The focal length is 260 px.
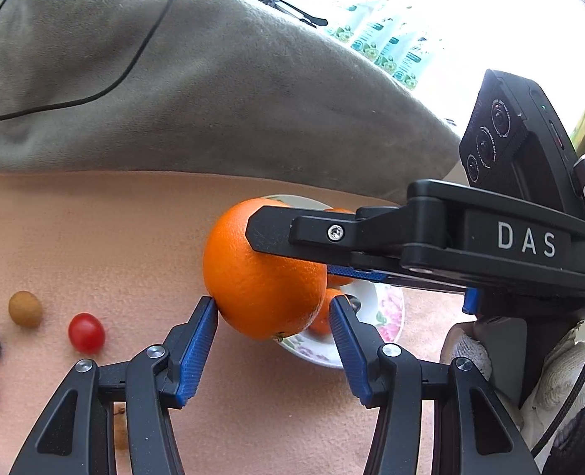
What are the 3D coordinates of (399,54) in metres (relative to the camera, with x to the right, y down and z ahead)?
(0.221, -0.362, 0.381)

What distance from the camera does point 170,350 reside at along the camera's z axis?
7.2 centimetres

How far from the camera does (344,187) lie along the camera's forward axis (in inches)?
14.35

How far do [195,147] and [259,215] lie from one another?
0.156 metres

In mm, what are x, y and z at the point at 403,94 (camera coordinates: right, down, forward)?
(140, -174, 258)

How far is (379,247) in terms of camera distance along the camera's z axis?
67 millimetres

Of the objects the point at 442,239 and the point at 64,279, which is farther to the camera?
the point at 64,279

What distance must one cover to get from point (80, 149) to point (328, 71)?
0.766 feet

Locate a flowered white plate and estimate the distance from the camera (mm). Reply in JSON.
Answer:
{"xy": [387, 312], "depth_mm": 227}

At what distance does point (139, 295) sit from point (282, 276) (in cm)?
11.8

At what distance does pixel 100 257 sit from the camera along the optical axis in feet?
0.504

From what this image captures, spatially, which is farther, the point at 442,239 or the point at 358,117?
the point at 358,117

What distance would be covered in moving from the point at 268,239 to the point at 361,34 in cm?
47.2

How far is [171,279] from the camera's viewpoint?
0.578 ft

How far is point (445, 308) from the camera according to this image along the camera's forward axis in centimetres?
32.1

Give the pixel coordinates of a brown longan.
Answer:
(26, 308)

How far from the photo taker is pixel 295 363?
0.177 metres

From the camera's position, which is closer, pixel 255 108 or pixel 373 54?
pixel 255 108

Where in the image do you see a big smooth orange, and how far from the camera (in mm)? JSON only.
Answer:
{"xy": [262, 275], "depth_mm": 102}

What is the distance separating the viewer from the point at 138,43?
4.78 inches
